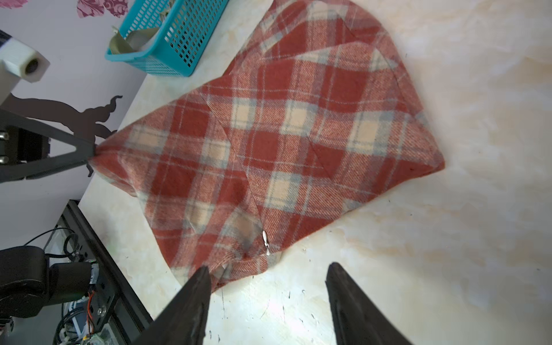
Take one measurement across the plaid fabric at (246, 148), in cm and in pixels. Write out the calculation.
True size ≈ 36.7 cm
Edge pixels: (143, 208), (400, 60)
Size in the image = √((400 - 143)² + (208 - 60)²) = 297 px
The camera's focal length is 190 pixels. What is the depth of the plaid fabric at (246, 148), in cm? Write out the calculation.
Depth = focal length · true size / size in the image = 190 · 36.7 / 297 = 23.5 cm
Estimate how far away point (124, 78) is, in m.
0.61
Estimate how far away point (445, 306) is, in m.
0.16
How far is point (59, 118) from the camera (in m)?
0.53
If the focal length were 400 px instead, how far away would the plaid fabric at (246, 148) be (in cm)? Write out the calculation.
Depth = focal length · true size / size in the image = 400 · 36.7 / 297 = 49.4 cm
